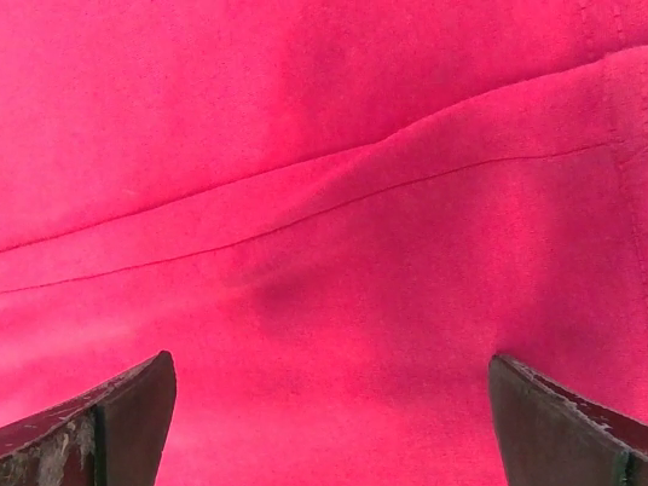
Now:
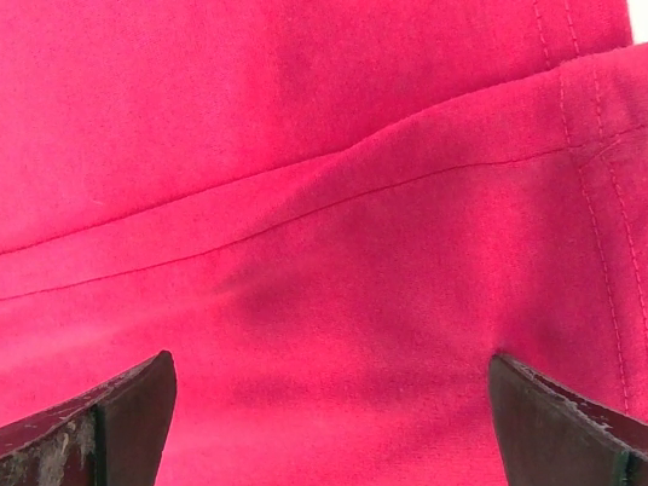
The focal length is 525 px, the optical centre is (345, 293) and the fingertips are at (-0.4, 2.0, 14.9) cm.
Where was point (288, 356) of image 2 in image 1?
[312, 348]
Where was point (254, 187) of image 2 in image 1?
[285, 179]
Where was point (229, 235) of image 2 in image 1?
[258, 226]
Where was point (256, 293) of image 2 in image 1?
[284, 284]
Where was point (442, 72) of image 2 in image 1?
[480, 64]
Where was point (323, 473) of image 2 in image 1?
[346, 469]
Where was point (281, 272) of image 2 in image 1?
[309, 264]
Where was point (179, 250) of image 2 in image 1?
[209, 241]
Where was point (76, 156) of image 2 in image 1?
[110, 147]
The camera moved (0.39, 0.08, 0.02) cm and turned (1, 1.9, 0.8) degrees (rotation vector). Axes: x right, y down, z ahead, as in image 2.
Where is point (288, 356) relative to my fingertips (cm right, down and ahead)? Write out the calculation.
Same point in image 1: (312, 348)
Lens distortion: small
Corrected for the turn = (312, 348) rotated by (-1, -1.9, -0.8) degrees = (295, 358)
Shift in x = 295 - 288 = 7 px, too small to triangulate
Depth: about 16.6 cm
Right of the camera = (x - centre x) * depth / focal length = (288 - 345) * 16.6 / 525 = -1.8 cm
Down from the camera = (y - centre y) * depth / focal length = (356 - 293) * 16.6 / 525 = 2.0 cm
From the fingertips = (right, down, depth) - fingertips = (-1.8, 2.0, 16.6) - (-0.4, 2.0, 14.9) = (-1.4, 0.0, 1.7) cm
Between the fingers? maybe
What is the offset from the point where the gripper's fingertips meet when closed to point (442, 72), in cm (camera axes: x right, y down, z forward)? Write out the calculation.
Same point in image 1: (480, 64)
Lens distortion: small
Corrected for the turn = (480, 64) rotated by (-1, -1.9, -0.8) degrees = (458, 75)
Shift in x = 458 - 442 = 16 px
Pixels from centre = 458 - 345 = 113 px
Depth = (focal length * move right - pixels from centre * move ahead) / shift = (525 * 0.39 - 113 * 0.02) / 16 = (204.75 - 2.26) / 16 = 202.49 / 16 = 12.7 cm
Right of the camera = (x - centre x) * depth / focal length = (442 - 345) * 12.7 / 525 = 2.3 cm
Down from the camera = (y - centre y) * depth / focal length = (72 - 293) * 12.7 / 525 = -5.3 cm
From the fingertips = (right, down, depth) - fingertips = (2.3, -5.3, 12.7) - (-0.4, 2.0, 14.9) = (2.7, -7.3, -2.2) cm
Between the fingers? no
